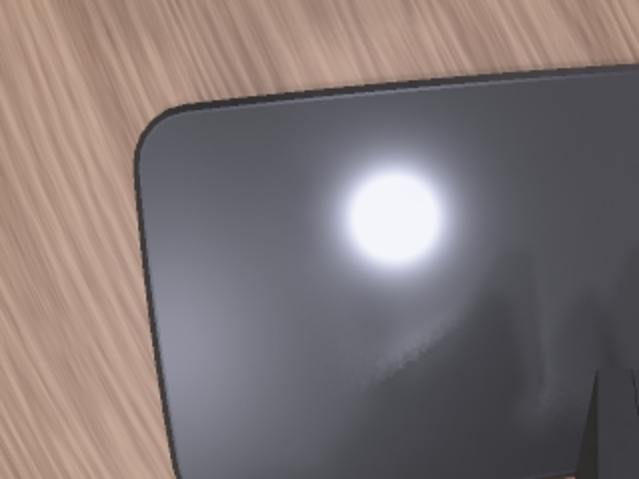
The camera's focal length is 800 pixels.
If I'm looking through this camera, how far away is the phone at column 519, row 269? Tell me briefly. Maybe 123 millimetres.
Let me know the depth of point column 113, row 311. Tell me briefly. I'd estimate 136 millimetres.
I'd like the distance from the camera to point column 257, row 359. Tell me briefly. Its depth is about 126 millimetres.
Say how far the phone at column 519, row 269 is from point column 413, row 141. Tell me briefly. Roughly 26 millimetres in a straight line.
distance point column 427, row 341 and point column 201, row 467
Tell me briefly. approx 43 millimetres
